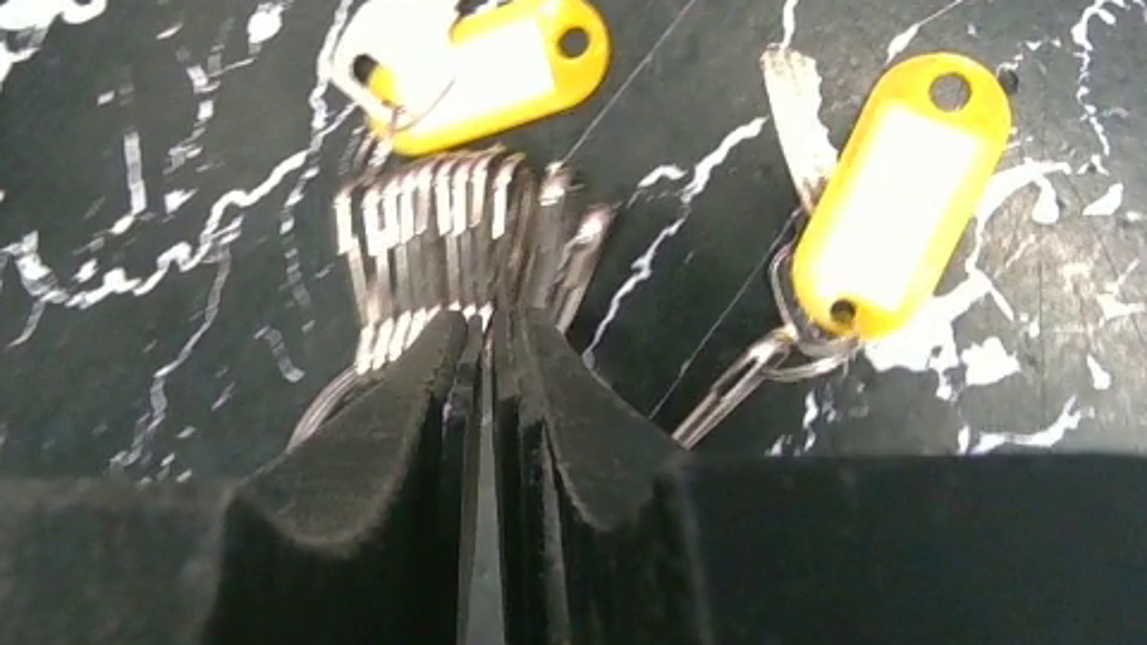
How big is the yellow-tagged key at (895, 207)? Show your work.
Actual size ~ 4.8 cm
Edge pixels: (835, 330), (968, 60)
Apparent size = sqrt((968 - 835)**2 + (330 - 60)**2) = 301 px
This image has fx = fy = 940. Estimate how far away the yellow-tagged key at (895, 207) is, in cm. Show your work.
Distance from the camera = focal length * actual size / apparent size = 940 * 4.8 / 301 = 15.0 cm
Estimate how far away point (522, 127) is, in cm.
17.5
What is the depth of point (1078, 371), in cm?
14.5
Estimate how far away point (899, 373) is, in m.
0.154
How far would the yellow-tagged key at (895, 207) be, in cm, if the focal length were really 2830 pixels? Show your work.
Distance from the camera = focal length * actual size / apparent size = 2830 * 4.8 / 301 = 45.1 cm
